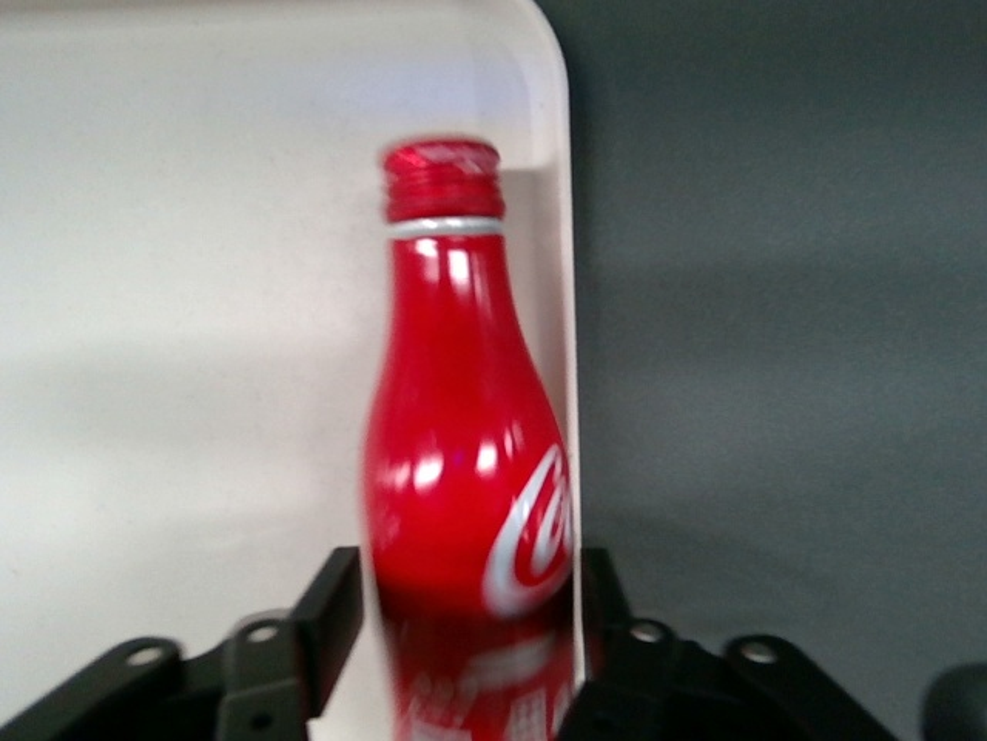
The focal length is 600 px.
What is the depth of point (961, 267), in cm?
17.3
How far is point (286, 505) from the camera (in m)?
0.182
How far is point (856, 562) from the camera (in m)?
0.187
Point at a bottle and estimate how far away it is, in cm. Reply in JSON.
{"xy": [468, 508], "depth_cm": 11.6}
